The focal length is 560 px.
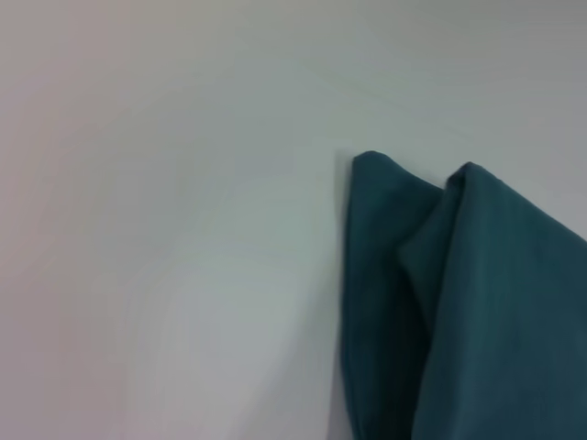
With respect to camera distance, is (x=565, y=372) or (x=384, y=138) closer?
(x=565, y=372)

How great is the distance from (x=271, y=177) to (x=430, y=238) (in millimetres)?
96

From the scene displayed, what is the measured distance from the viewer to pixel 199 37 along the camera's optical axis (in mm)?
343

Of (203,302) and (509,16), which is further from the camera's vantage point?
(509,16)

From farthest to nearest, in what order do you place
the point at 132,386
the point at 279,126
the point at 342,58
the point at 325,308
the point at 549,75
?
1. the point at 549,75
2. the point at 342,58
3. the point at 279,126
4. the point at 325,308
5. the point at 132,386

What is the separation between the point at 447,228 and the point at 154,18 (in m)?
0.213

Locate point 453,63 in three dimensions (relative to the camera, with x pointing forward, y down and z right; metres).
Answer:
(0.463, -0.132, 0.136)

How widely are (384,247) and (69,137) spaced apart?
0.169 meters

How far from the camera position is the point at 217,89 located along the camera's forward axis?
0.320 metres

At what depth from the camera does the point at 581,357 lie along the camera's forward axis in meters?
0.306

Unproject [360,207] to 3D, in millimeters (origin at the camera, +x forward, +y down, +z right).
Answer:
(314, -9, 41)

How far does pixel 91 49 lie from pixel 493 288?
0.251m

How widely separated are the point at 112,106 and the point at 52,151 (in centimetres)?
4.3

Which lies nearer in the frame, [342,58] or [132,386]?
[132,386]

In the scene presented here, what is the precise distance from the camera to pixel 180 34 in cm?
33.7

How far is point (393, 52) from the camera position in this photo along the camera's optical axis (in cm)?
43.3

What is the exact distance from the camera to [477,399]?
26.1 centimetres

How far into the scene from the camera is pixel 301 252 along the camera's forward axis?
27.9 centimetres

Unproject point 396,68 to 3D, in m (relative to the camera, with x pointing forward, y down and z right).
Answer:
(0.421, -0.117, 0.081)

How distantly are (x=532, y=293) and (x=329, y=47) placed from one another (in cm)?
21.4

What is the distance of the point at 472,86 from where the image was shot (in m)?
0.452

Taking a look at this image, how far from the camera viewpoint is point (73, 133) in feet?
0.864

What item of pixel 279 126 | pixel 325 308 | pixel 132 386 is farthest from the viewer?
pixel 279 126
